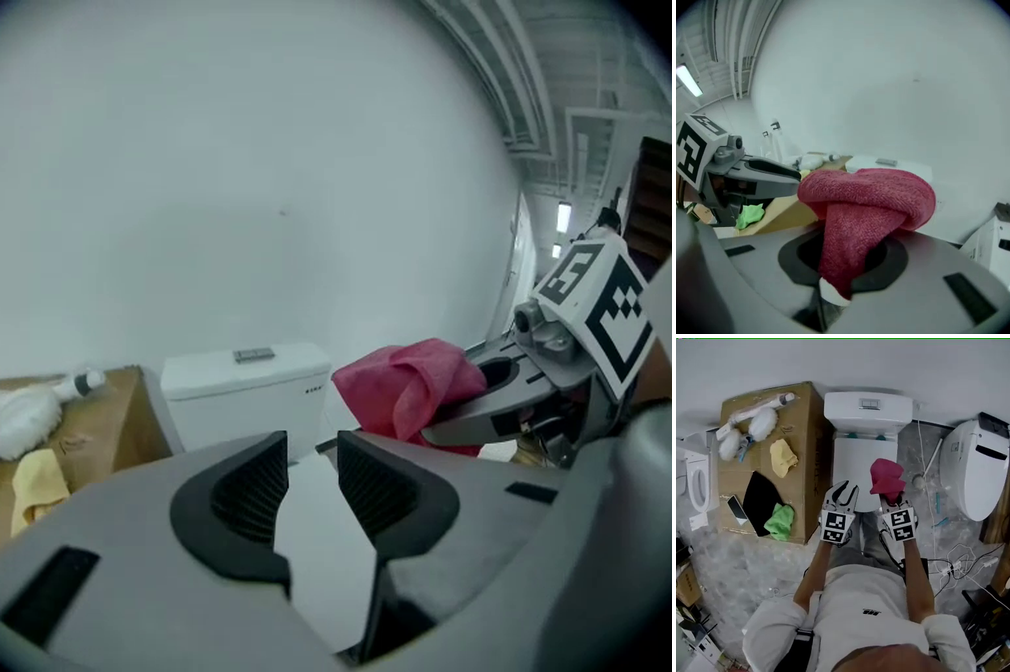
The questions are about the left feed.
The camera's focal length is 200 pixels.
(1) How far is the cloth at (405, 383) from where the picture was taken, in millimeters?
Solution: Approx. 140 mm
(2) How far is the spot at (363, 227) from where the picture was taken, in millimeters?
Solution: Approx. 620 mm
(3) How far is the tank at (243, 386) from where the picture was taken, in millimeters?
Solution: Approx. 343 mm
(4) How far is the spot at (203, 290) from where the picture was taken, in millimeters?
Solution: Approx. 422 mm
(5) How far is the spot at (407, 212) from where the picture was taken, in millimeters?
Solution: Approx. 707 mm
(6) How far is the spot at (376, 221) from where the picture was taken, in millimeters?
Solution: Approx. 640 mm
